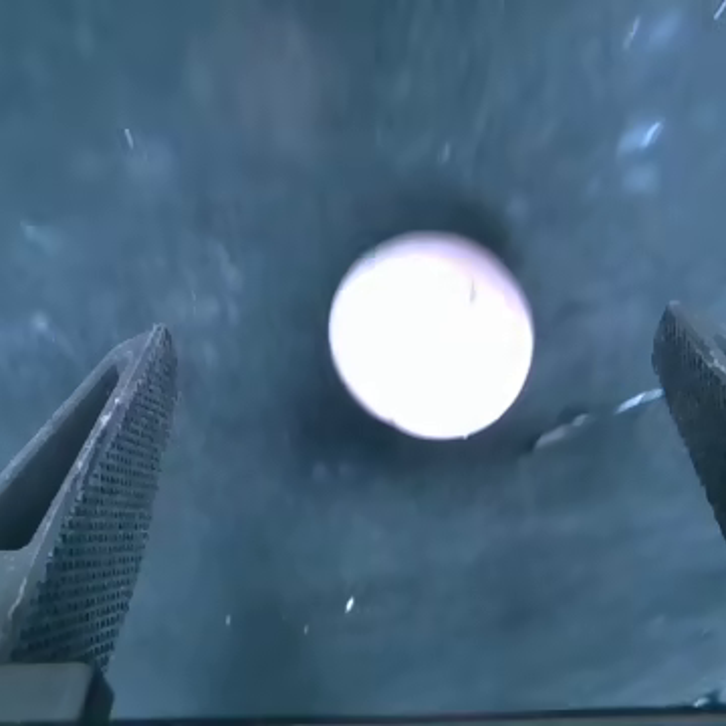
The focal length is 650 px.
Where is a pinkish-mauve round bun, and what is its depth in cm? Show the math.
Pixel: (430, 315)
Endpoints: (358, 260), (506, 408)
Size in the image = √((506 − 358)² + (408 − 260)²) = 209 px
Actual size ≈ 6.8 cm
Depth = focal length × actual size / size in the image = 650 × 6.8 / 209 = 21.1 cm
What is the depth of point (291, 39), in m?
0.20
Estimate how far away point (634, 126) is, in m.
0.23
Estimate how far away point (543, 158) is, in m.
0.23
